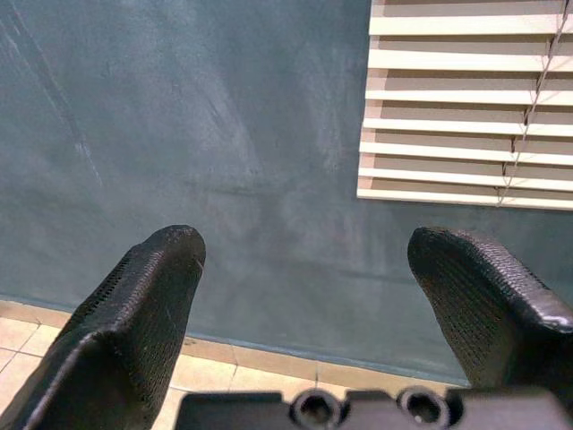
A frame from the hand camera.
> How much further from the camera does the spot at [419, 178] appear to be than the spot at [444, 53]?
7 cm
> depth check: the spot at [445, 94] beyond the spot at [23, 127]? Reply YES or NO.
NO
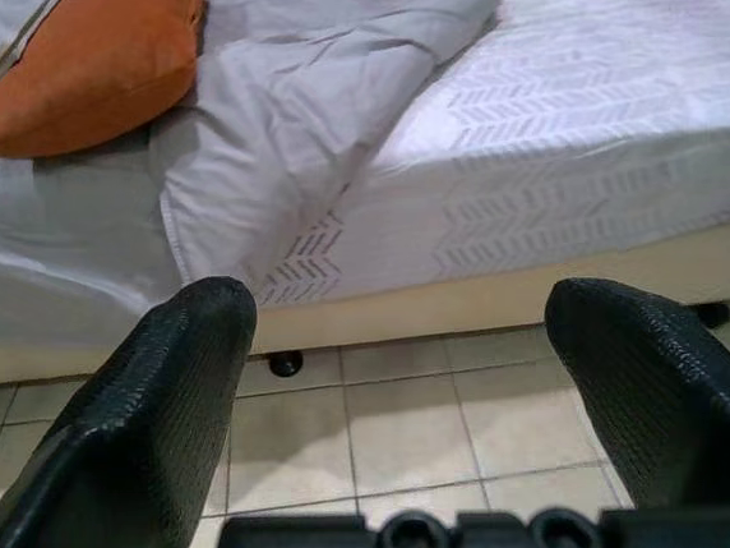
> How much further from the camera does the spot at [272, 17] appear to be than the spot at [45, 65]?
30 cm
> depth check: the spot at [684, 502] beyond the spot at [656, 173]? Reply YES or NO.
NO
